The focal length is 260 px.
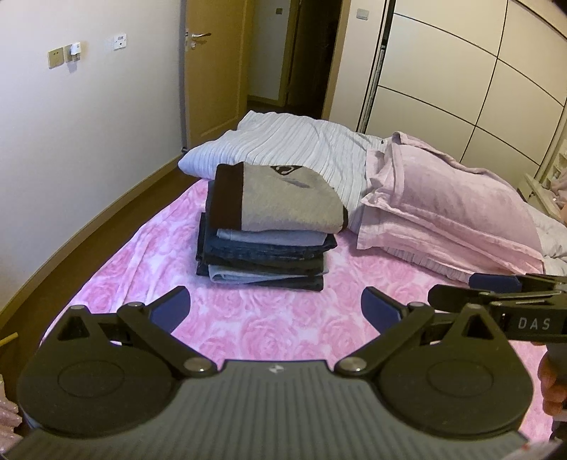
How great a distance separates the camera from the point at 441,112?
1450 mm

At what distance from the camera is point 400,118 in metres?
1.628

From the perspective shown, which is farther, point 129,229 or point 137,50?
point 129,229

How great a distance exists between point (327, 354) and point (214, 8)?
189.5 centimetres

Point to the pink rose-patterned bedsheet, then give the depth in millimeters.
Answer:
(247, 318), 597 millimeters

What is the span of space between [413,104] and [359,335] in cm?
161.8

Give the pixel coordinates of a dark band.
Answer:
(228,197)

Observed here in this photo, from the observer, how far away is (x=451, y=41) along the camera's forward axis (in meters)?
1.110

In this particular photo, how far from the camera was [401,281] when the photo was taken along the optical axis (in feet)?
2.409

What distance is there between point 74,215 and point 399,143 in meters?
1.581

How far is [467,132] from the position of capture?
4.679 feet

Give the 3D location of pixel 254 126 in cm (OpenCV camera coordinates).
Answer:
(-9.9, -42.4, 107.9)

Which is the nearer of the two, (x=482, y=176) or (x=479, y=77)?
(x=482, y=176)

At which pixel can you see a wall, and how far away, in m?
[88,141], 1.058 m

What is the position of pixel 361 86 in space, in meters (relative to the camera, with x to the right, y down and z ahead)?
(0.580, -0.961, 1.585)

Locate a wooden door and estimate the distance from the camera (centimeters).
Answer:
[212,71], 155.5 centimeters

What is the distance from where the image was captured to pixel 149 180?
1.603 metres

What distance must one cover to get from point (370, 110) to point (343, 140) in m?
0.835

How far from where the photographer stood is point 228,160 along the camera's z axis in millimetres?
864

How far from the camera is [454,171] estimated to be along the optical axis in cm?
73.1

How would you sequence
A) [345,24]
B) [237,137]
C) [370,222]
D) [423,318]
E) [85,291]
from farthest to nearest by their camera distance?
[345,24] → [237,137] → [370,222] → [85,291] → [423,318]

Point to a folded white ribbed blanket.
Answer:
(293, 145)
